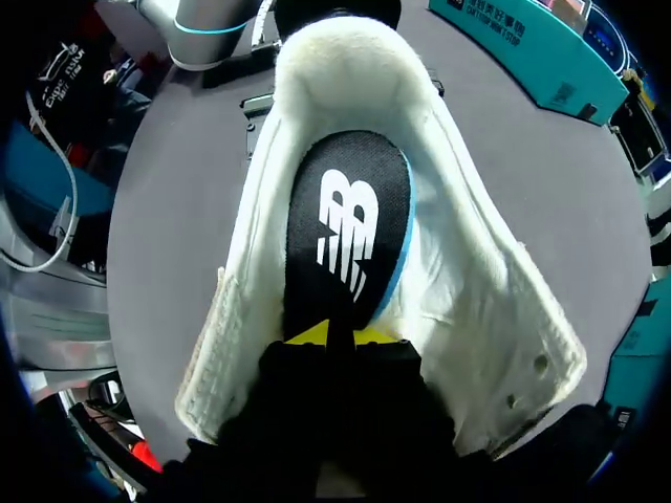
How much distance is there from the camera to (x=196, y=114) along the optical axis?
0.21 m

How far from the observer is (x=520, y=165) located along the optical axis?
147 millimetres

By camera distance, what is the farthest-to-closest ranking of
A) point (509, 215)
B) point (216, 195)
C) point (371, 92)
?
point (216, 195) → point (509, 215) → point (371, 92)

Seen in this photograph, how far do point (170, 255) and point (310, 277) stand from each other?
153mm

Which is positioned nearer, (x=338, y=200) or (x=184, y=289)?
(x=338, y=200)

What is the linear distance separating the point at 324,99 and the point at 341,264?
0.07 meters

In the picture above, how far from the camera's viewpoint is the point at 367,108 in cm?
7.9

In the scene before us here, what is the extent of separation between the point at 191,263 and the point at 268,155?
0.14 meters

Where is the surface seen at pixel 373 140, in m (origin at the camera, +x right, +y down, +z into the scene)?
(0.015, -0.046, 0.093)

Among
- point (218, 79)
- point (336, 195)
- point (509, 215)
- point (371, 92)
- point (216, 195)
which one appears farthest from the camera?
point (218, 79)

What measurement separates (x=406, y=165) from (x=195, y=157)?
0.688 feet

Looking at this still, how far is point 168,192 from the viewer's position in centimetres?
17.8

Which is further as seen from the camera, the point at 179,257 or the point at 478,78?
the point at 478,78

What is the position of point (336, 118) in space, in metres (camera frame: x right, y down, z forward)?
(-0.002, -0.053, 0.086)

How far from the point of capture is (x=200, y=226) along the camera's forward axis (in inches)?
6.38

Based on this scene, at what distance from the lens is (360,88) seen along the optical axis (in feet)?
0.22

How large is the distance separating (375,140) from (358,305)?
0.252 ft

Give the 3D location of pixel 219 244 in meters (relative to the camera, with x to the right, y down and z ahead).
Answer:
(-0.094, 0.003, 0.156)

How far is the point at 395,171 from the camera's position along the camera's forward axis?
3.64 inches

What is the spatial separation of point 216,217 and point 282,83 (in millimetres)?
137

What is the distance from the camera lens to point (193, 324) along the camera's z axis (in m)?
0.14

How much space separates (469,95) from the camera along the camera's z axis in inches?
6.74

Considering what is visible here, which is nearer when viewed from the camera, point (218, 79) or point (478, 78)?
point (478, 78)
